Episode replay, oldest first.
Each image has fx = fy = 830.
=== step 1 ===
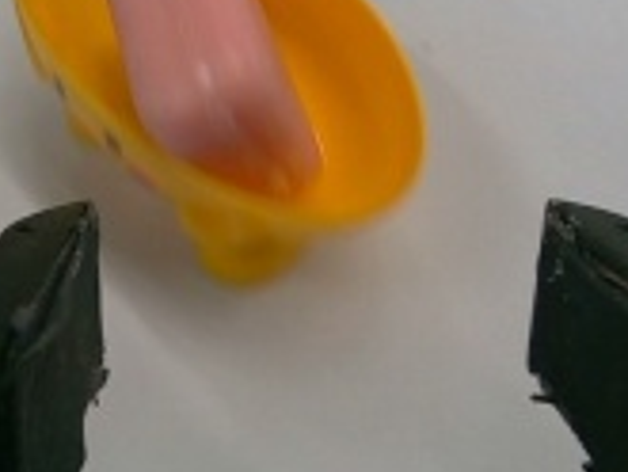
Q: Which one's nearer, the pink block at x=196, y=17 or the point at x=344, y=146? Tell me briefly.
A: the pink block at x=196, y=17
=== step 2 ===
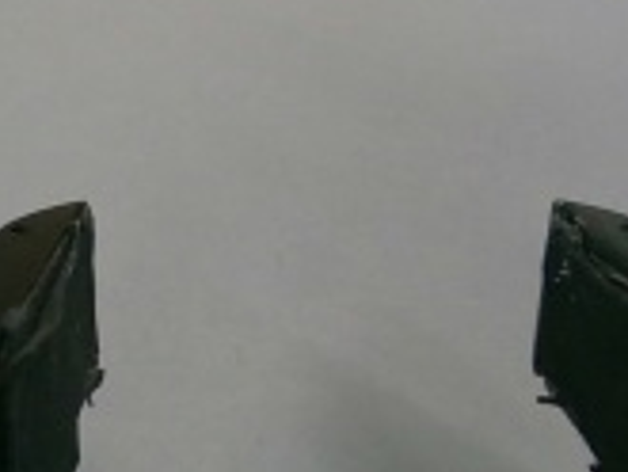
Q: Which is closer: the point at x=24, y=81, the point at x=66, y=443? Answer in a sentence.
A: The nearer one is the point at x=66, y=443.
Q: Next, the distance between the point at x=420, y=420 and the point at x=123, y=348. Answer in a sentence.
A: My estimate is 5.6 centimeters.
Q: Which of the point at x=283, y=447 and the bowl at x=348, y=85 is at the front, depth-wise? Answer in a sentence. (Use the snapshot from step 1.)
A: That's the point at x=283, y=447.
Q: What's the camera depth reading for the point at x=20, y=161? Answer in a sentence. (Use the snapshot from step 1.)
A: Its depth is about 23.7 centimeters.
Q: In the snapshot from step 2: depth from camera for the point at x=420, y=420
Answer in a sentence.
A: Its depth is about 14.5 centimeters.
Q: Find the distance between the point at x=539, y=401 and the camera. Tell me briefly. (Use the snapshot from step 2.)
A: Looks like 14.6 centimeters.
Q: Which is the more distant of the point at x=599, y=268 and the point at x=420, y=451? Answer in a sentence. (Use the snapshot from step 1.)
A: The point at x=420, y=451 is farther.
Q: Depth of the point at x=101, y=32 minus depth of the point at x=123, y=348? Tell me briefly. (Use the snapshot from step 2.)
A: 4.4 centimeters farther.
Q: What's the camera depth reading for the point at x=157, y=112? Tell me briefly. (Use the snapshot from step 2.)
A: Estimated at 18.3 centimeters.
